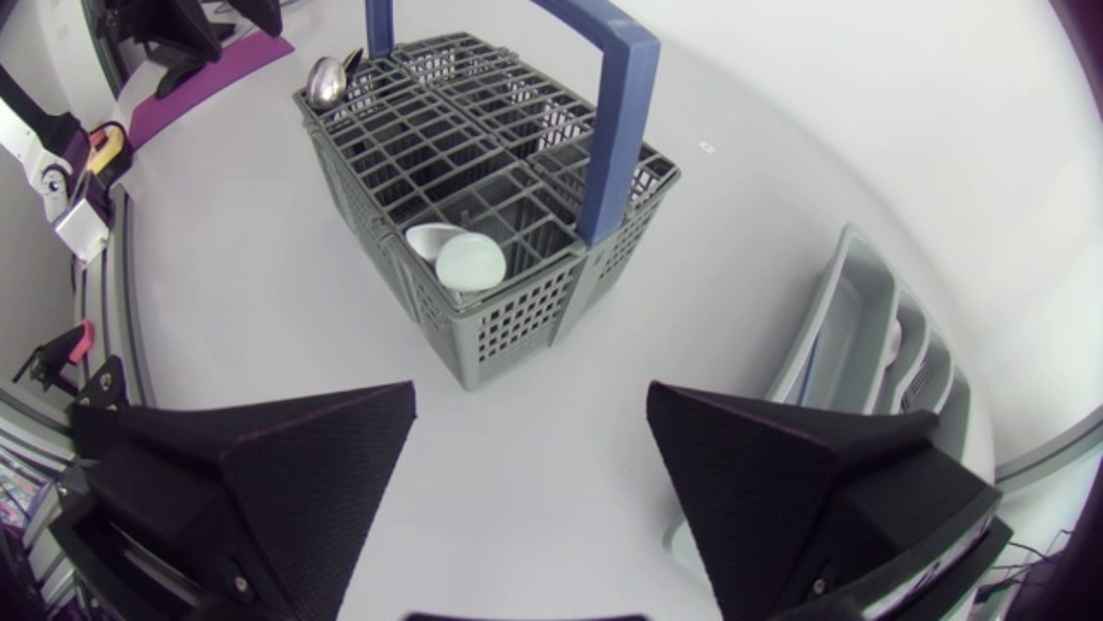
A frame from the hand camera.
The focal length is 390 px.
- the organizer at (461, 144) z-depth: 19.2 centimeters.
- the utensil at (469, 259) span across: 2.5 centimeters.
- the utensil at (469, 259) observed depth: 13.6 centimeters.
